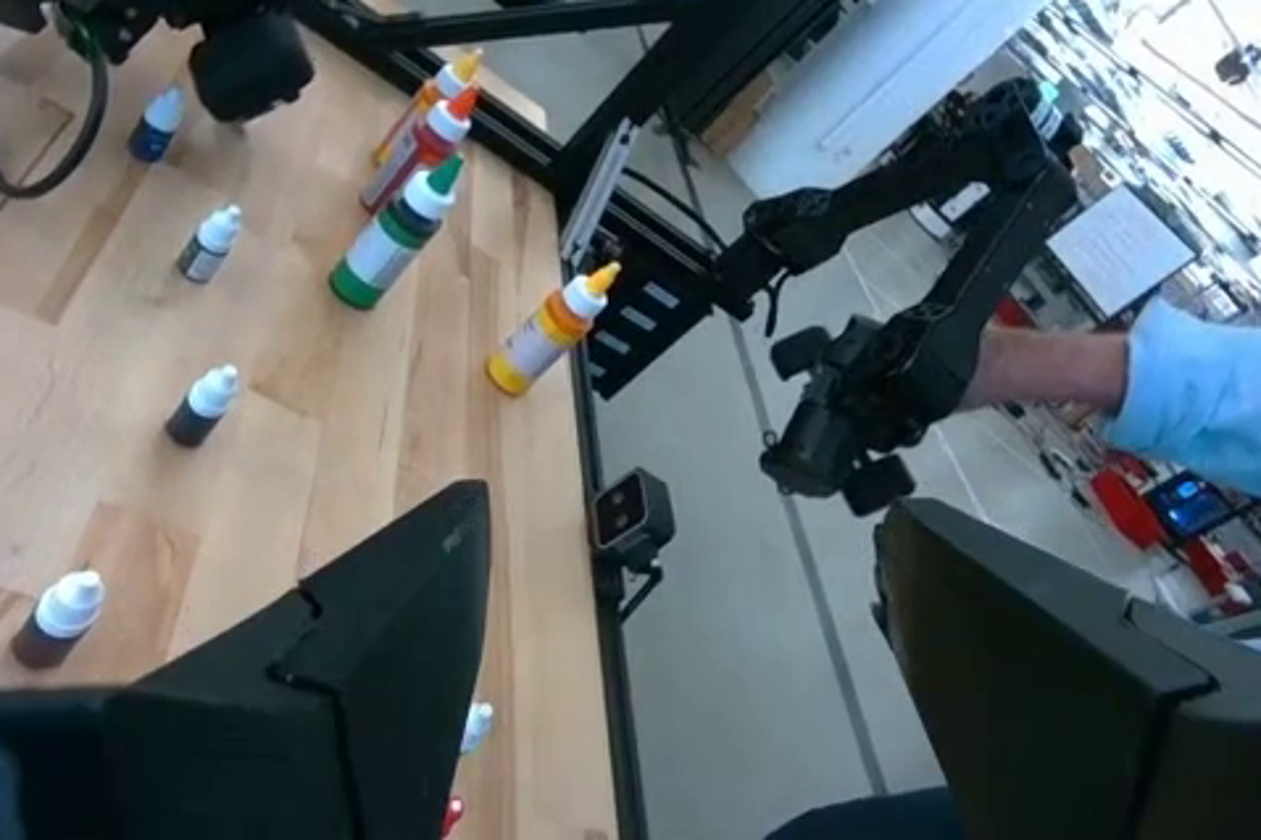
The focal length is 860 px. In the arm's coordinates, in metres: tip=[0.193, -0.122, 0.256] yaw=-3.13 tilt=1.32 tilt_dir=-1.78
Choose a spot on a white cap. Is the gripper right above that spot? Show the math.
White cap: pixel (67, 612)
Going straight down, the gripper lands: below the image
Gap right in the image ≈ -0.046 m
Gap up in the image ≈ 0.093 m
Image right, in the arm's axes = (cos(yaw), sin(yaw)) = (cos(-3.13), sin(-3.13)) = (-1.000, -0.012)
Image up, in the arm's axes = (-sin(yaw), cos(yaw)) = (0.012, -1.000)
Move = gap right * image right + gap up * image up = -0.046 * (-1.000, -0.012) + 0.093 * (0.012, -1.000) = (0.047, -0.092) m
New position = tip + move = (0.193, -0.122) + (0.047, -0.092) = (0.240, -0.214) m
Distance to move = sqrt(0.047^2 + (-0.092)^2) = 0.103 m
Lined up (within 0.02 m)? 0.103 >= 0.02, so no
